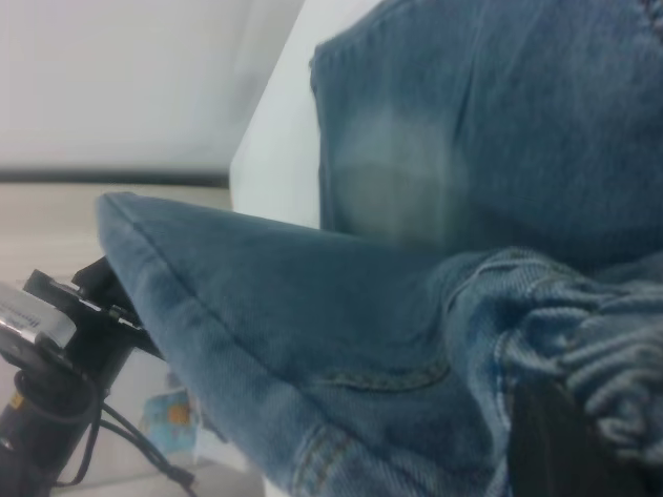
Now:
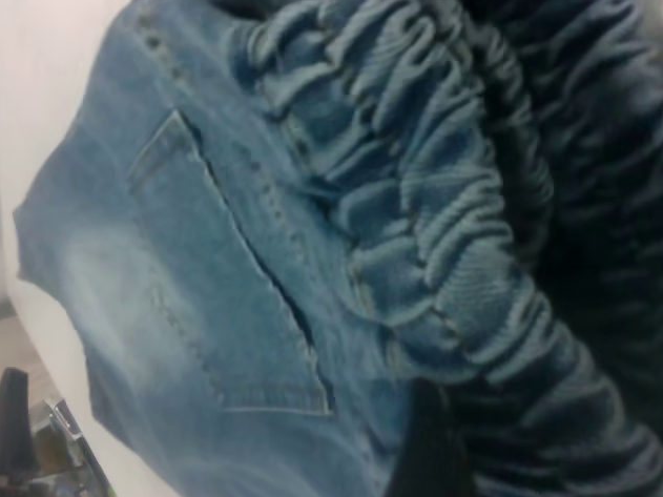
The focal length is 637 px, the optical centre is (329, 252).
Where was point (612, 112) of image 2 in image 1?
out of view
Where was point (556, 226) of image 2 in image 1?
out of view
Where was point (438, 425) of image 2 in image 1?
on the gripper
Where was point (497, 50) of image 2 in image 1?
out of view
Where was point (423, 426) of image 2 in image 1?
on the gripper
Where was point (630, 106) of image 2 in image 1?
out of view
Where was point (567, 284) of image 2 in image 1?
out of view
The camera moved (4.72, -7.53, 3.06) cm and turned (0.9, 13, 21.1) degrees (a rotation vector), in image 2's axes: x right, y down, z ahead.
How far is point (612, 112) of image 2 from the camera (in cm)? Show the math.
In image 1: out of view, so can't triangulate
Depth ≈ 11.8 cm
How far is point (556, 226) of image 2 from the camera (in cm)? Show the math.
In image 1: out of view, so can't triangulate
Depth ≈ 13.6 cm
